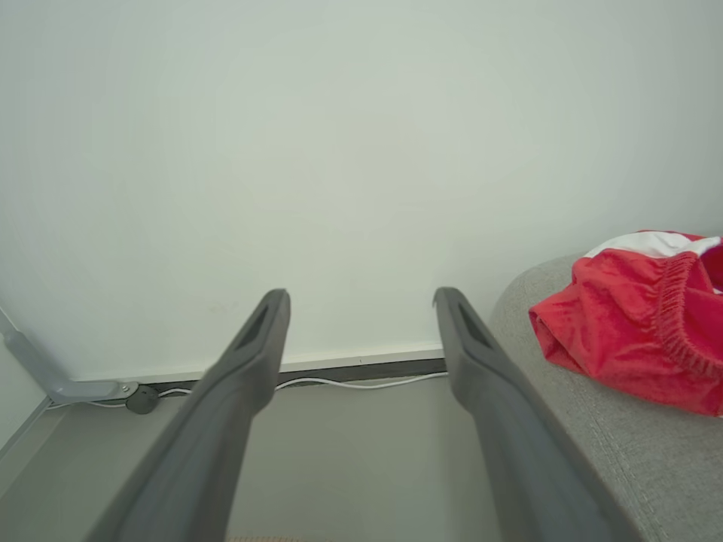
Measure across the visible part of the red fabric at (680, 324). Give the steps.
True span ≈ 8.6 cm
Edges: (680, 254), (680, 407)
Span in pixels = 407 − 254 = 153 px
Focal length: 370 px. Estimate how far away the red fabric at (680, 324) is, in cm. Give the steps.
Depth = focal length × true span ÷ span in pixels = 370 × 8.6 ÷ 153 = 20.8 cm
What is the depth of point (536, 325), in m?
0.295
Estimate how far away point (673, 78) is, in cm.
40.8
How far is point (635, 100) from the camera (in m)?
0.425
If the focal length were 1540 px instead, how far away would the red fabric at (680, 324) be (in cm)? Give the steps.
Depth = focal length × true span ÷ span in pixels = 1540 × 8.6 ÷ 153 = 86.6 cm
